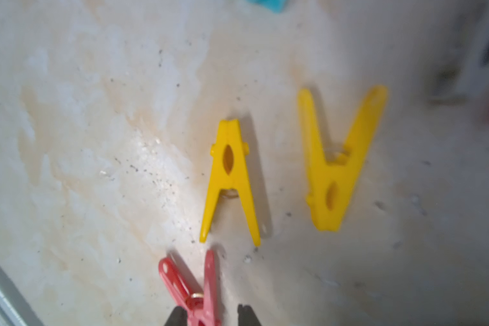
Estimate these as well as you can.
jaw tips to the red clothespin at [197, 303] forward along the tool axis: 2 cm
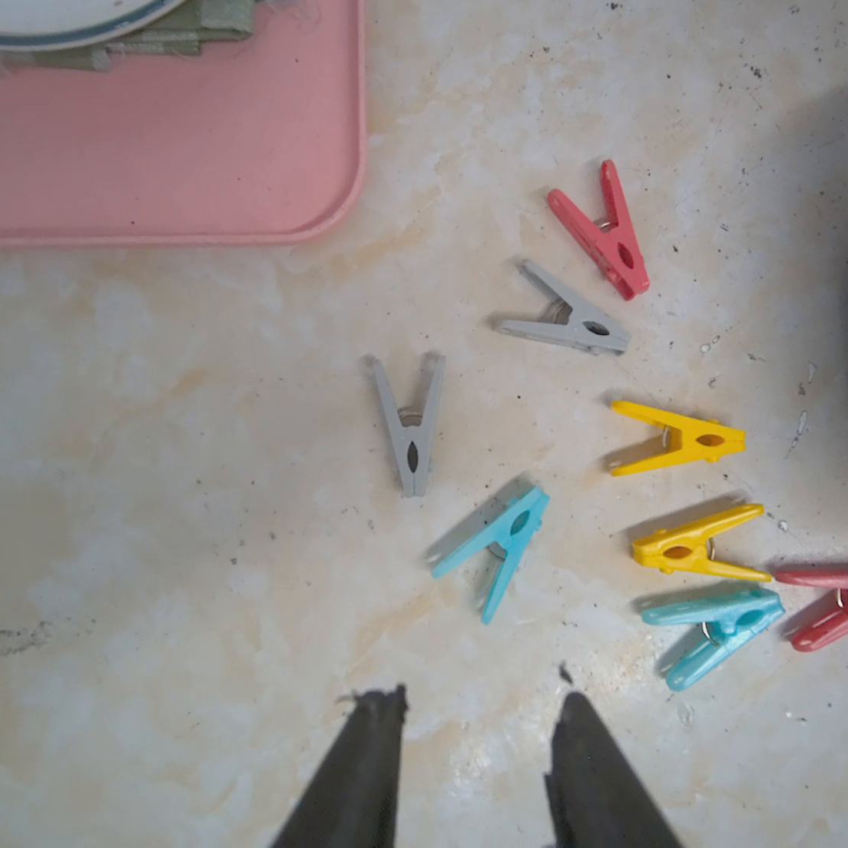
jaw tips to the teal-blue clothespin at [510, 532] forward along the tool axis: 11 cm
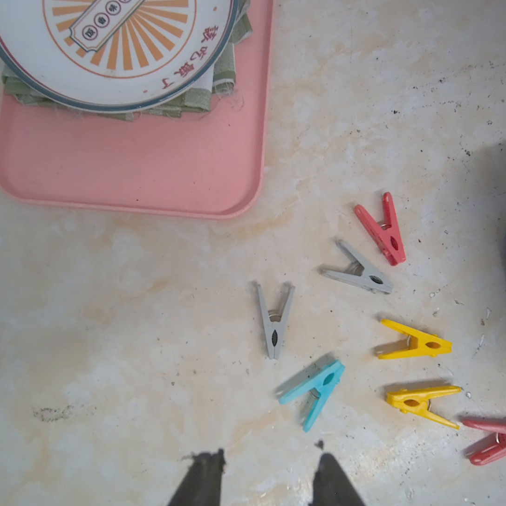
jaw tips to the grey clothespin at [368, 278] forward along the tool axis: 16 cm
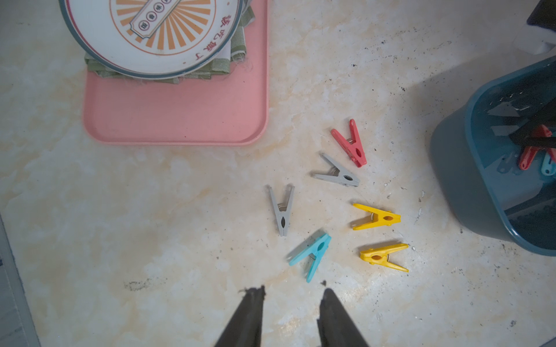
jaw tips to the yellow clothespin at [373, 256] forward along the tool axis: 10 cm
